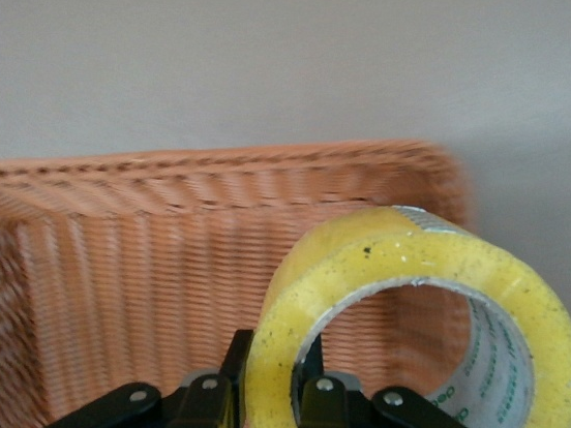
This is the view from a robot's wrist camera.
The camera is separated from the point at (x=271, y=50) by 286 mm.
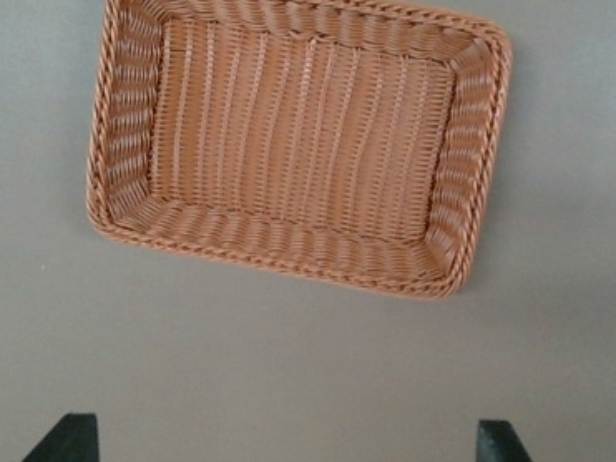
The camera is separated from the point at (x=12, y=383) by 670 mm.
